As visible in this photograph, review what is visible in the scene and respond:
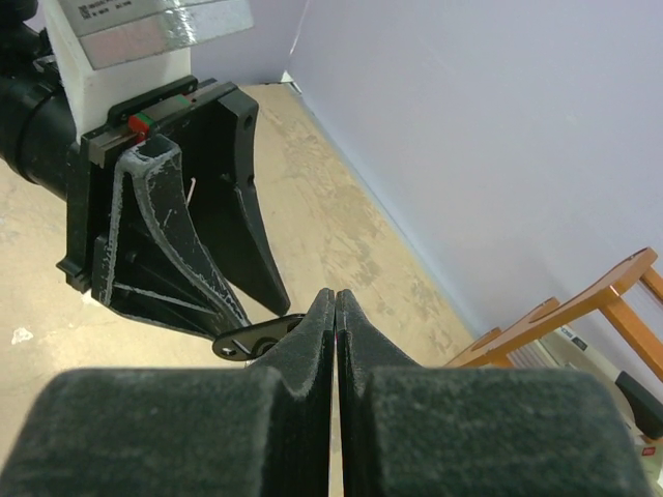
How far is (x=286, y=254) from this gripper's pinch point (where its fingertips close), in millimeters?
444

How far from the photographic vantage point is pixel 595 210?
0.496 meters

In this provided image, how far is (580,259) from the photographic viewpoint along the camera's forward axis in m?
0.525

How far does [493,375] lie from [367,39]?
743mm

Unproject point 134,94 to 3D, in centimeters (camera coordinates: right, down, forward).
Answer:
(-7.7, -6.0, 15.1)

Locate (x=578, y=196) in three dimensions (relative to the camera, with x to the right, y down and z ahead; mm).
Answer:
(301, -72, 506)

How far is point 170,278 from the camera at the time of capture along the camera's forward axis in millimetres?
188

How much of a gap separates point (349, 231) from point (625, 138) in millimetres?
382

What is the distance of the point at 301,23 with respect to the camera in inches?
30.62

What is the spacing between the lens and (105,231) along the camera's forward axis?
0.174 metres

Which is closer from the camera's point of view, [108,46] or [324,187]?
[108,46]

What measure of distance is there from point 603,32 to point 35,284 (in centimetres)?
67.7

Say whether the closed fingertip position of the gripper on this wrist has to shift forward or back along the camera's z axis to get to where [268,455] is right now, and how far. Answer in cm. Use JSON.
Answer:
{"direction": "back", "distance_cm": 11.6}

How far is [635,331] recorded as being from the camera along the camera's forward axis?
31.3 centimetres

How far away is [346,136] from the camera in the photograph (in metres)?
0.775

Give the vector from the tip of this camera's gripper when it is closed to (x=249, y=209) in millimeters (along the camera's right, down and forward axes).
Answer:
(-46, -39, 64)

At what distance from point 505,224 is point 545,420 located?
1.985 ft

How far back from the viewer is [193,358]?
0.457m

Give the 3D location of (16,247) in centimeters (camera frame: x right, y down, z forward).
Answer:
(-35.7, -0.7, 44.5)

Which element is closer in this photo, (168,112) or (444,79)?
(168,112)

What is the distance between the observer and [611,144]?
0.464 meters

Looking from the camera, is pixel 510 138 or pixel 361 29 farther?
pixel 361 29

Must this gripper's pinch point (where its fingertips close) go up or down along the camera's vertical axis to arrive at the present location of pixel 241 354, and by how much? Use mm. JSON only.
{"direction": "down", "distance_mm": 35}

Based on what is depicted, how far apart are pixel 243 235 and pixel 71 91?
104 millimetres

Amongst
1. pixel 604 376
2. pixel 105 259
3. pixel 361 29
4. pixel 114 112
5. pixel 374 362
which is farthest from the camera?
pixel 361 29

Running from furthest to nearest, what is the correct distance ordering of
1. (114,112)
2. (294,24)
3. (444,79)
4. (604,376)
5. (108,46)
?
1. (294,24)
2. (444,79)
3. (604,376)
4. (114,112)
5. (108,46)

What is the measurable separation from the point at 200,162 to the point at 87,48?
84 millimetres
